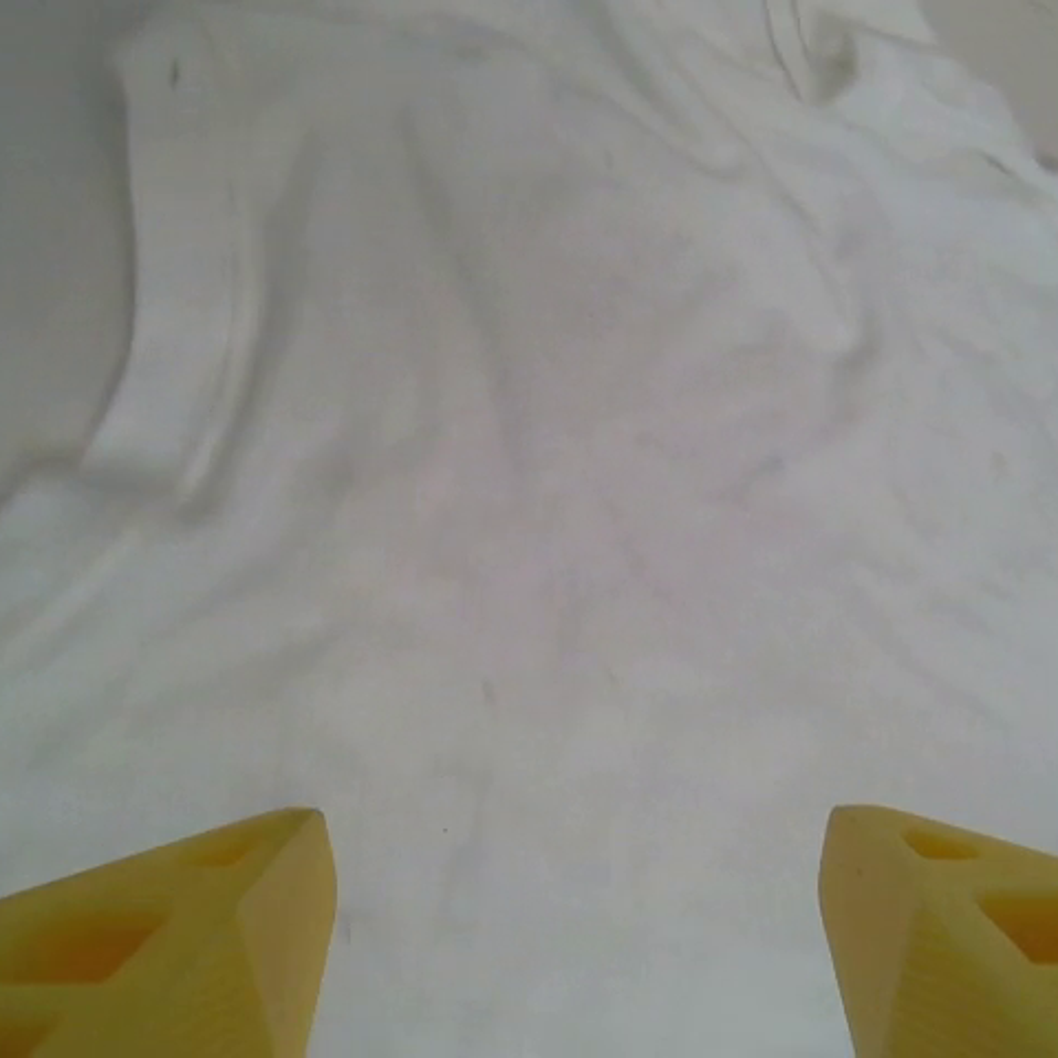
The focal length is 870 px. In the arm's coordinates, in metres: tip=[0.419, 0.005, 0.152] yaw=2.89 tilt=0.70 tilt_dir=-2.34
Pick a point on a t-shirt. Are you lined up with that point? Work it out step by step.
T-shirt: at (695, 441)
Spot straight below the gripper: (372, 740)
Offset right in the picture ≈ 0.094 m
Offset up in the picture ≈ 0.083 m
Picture right, in the arm's axes = (cos(yaw), sin(yaw)) = (cos(2.89), sin(2.89)) = (-0.969, 0.249)
Picture up, in the arm's axes = (-sin(yaw), cos(yaw)) = (-0.249, -0.969)
Move = offset right · picture right + offset up · picture up = 0.094 · (-0.969, 0.249) + 0.083 · (-0.249, -0.969) = (-0.112, -0.057) m
New position = tip + move = (0.419, 0.005) + (-0.112, -0.057) = (0.307, -0.052) m
Distance to move = √((-0.112)² + (-0.057)²) = 0.126 m
Lined up (within 0.02 m)? 0.126 ≥ 0.02, so no
